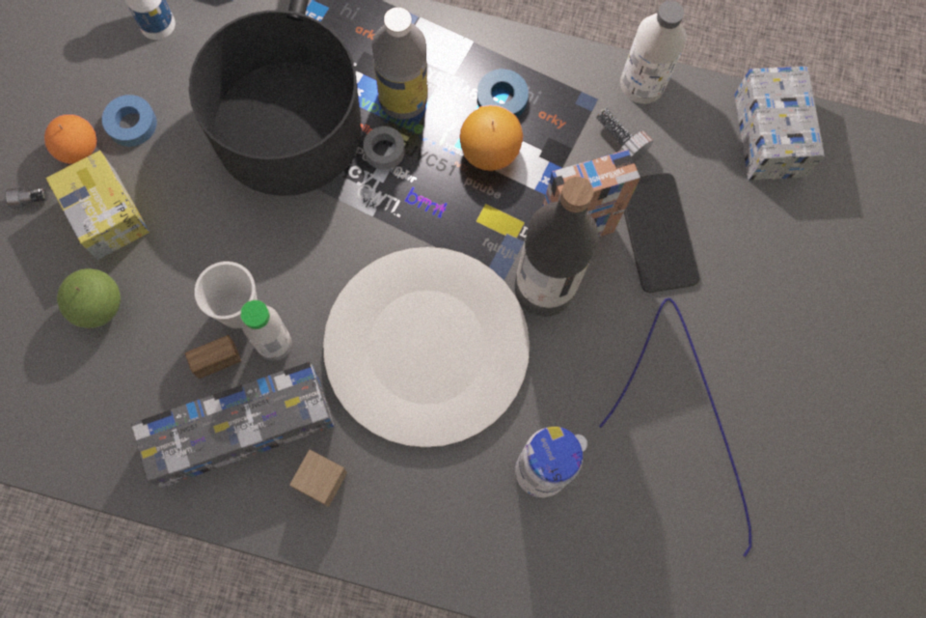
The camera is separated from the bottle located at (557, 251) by 39.5 inches.
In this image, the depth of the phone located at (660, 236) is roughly 48.2 inches.
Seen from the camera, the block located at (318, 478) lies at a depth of 43.0 inches.
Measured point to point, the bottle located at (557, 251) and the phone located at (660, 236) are 10.6 inches apart.
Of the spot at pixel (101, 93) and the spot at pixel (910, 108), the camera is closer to the spot at pixel (101, 93).
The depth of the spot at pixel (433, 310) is 47.0 inches.
